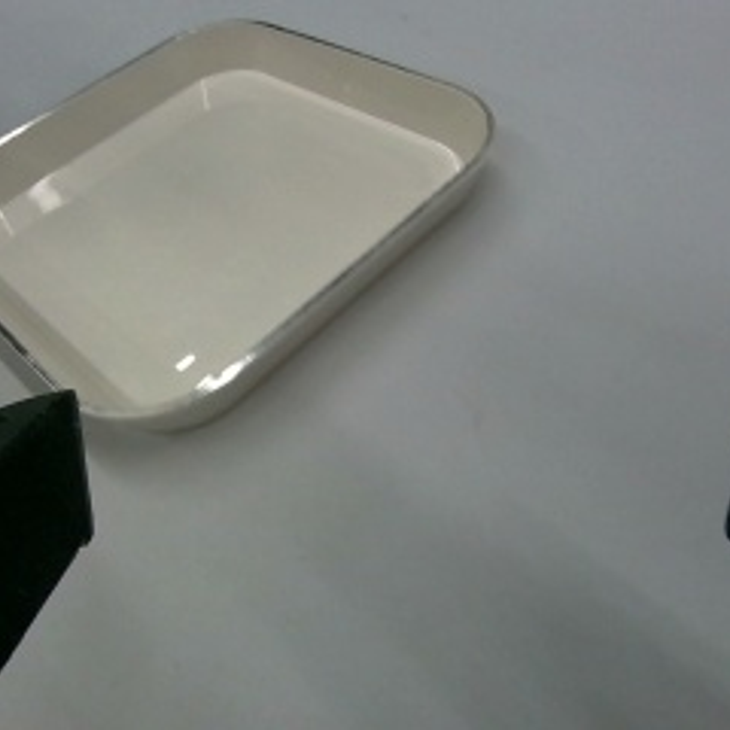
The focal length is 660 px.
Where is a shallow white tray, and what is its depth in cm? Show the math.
Location: (174, 220)
Edges: (20, 350), (353, 52)
Span in pixels = √((353 − 20)² + (350 − 52)²) = 447 px
True span ≈ 14.9 cm
Distance from the camera = focal length × true span ÷ span in pixels = 660 × 14.9 ÷ 447 = 22.0 cm
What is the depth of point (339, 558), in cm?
14.0
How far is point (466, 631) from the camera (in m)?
0.13
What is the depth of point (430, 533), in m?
0.14
